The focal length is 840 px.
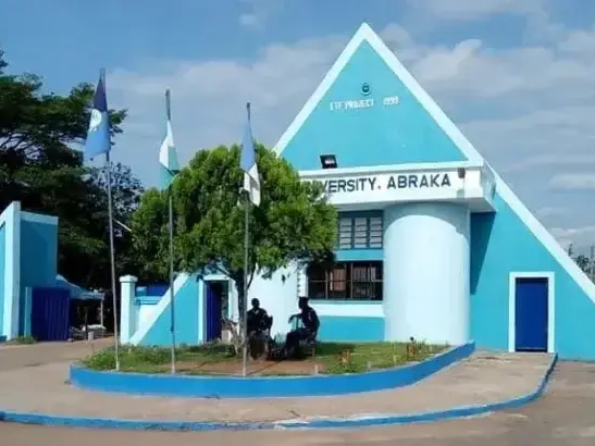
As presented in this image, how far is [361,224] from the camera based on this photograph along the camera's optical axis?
23.2 metres

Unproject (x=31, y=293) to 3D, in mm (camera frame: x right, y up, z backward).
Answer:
(-8996, -2368, -28138)

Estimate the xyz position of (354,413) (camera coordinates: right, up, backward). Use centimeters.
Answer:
(78, -264, -1158)

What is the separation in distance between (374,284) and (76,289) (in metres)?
15.4

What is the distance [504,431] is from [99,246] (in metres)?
30.4

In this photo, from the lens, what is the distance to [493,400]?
42.3 ft

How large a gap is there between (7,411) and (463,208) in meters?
13.4

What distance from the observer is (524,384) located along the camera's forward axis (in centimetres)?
1498

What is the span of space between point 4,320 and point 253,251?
15.7 metres

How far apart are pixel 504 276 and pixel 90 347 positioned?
12430 mm

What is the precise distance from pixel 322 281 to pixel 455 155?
16.5 feet

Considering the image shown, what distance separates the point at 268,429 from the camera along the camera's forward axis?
10.8 metres

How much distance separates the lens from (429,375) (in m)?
16.1

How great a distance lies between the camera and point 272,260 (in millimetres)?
14583

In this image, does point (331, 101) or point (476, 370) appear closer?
point (476, 370)

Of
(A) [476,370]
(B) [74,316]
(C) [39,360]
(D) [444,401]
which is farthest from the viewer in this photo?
(B) [74,316]

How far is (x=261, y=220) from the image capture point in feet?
49.1

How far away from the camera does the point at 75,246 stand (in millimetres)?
38190

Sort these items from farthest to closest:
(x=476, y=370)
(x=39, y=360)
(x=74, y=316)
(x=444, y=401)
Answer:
(x=74, y=316), (x=39, y=360), (x=476, y=370), (x=444, y=401)

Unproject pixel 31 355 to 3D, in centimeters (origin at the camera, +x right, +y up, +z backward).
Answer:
(-722, -358, -2258)

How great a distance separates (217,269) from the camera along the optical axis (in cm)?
1559

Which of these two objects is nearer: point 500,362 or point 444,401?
point 444,401
